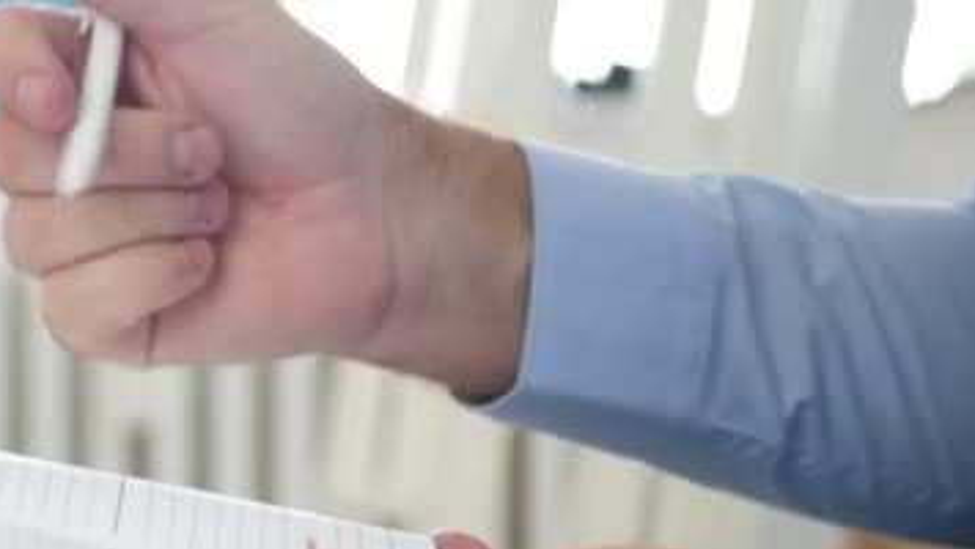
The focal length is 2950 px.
How far back from the lens is the shirt cuff at (x=613, y=300)?
~766 mm.
Depth estimate for the white pen, please.
~727 mm.
The white pen at (x=92, y=111) from the shirt cuff at (x=613, y=300), distance?
~147 mm.
How far is the surface at (x=435, y=179) from me, looking through this camera?
~779 mm.
How far away does the surface at (x=523, y=174) sit from the point where this was shot?
~784 mm.
How far is the surface at (x=932, y=396) from where the picture was taken?
~752 mm.
Give the depth of the surface at (x=855, y=426) relative to the camera.
~753 mm.
How far is it from the surface at (x=523, y=174) over to the surface at (x=932, y=396)?
~121 mm.
